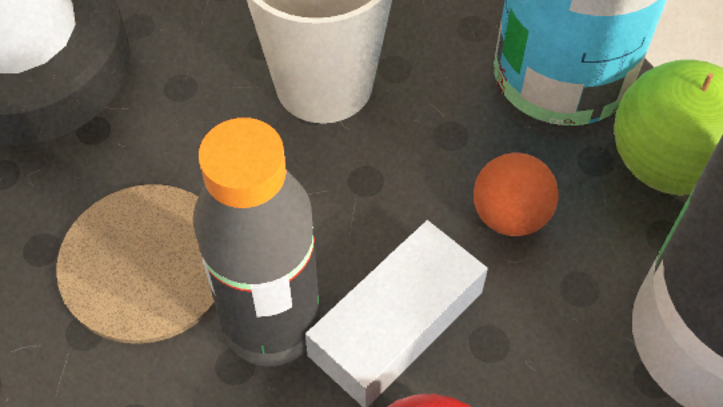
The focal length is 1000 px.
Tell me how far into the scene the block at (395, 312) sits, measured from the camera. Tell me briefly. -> About 17.5 inches from the camera.
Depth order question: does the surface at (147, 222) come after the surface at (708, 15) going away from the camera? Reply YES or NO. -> NO
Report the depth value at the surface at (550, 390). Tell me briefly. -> It's 17.9 inches away.
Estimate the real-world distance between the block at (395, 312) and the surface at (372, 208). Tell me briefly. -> About 2.9 inches apart.
